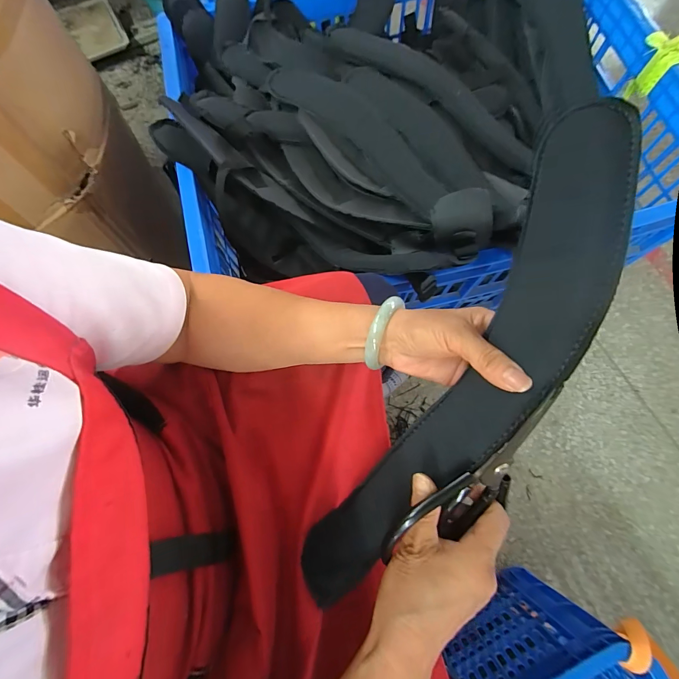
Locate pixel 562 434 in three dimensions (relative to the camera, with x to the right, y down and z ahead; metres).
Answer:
(0.509, 0.218, 0.784)

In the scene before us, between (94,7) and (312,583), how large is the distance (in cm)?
172.0

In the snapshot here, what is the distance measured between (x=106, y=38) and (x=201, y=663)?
5.292ft

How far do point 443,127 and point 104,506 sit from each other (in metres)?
0.65

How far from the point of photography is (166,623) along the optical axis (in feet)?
0.83

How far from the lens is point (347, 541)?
0.33m

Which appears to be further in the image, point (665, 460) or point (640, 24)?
point (665, 460)

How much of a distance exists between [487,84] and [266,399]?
25.91 inches

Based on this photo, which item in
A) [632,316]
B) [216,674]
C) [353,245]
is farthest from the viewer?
[632,316]

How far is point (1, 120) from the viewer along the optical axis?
17.63 inches

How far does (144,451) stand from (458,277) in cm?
41.7

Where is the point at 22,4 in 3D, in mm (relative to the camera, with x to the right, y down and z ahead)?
(-412, -436, 447)

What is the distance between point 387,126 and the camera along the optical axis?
0.55 metres

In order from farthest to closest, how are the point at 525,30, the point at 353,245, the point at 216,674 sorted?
the point at 525,30 > the point at 353,245 > the point at 216,674

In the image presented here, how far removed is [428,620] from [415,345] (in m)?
0.19

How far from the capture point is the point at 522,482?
0.76 m

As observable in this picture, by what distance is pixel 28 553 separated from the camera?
17.4 centimetres

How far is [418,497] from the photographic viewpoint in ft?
0.84

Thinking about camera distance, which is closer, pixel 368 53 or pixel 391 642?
pixel 391 642

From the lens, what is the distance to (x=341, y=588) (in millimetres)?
315

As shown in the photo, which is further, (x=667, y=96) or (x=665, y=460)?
(x=665, y=460)

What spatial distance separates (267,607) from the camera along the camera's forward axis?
29.9 centimetres

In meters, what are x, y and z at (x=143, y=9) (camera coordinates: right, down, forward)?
(-0.688, -1.158, 1.206)
